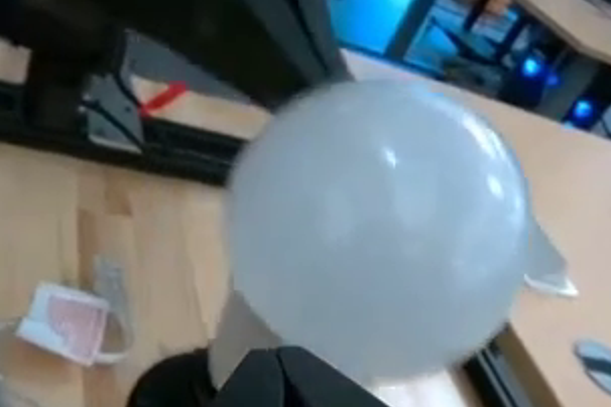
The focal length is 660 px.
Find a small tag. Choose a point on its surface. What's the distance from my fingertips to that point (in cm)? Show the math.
Where the fingertips would meet: pixel (295, 371), depth ≈ 10.9 cm
Small tag: pixel (65, 323), depth ≈ 43.3 cm
Ahead = object depth - fingertip depth = 43.3 - 10.9 = 32.4 cm
Right of the fingertips ≈ -12.0 cm
Down from the fingertips ≈ 2.4 cm
Total distance = √(ahead² + right² + down²) = √(32.4² + (-12.0)² + 2.4²) = 34.6 cm
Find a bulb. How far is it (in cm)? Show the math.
Pixel: (380, 196)
Opposite edges: (226, 230), (529, 230)
Size in the image = 529 - 226 = 303 px
Real size ≈ 5.4 cm
Depth = focal length × real size / size in the image = 660 × 5.4 / 303 = 11.8 cm
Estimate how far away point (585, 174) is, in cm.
109.1
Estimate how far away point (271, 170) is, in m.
0.115
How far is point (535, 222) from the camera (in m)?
0.808
